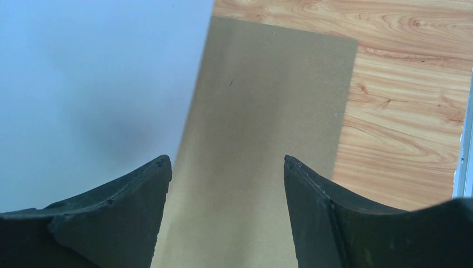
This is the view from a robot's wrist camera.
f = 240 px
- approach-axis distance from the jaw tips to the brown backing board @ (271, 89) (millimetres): 194
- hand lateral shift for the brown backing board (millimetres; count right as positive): +61
